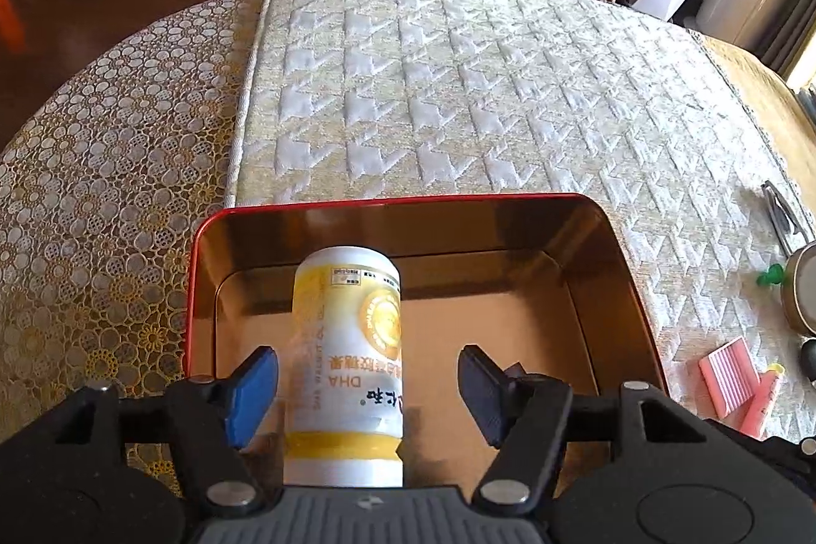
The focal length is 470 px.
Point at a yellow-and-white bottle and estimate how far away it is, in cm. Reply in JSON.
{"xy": [344, 401], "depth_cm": 15.6}
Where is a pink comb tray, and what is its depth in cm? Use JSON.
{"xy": [728, 373], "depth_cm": 22.2}
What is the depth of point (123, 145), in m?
0.279
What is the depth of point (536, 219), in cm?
21.3
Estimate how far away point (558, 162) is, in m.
0.298
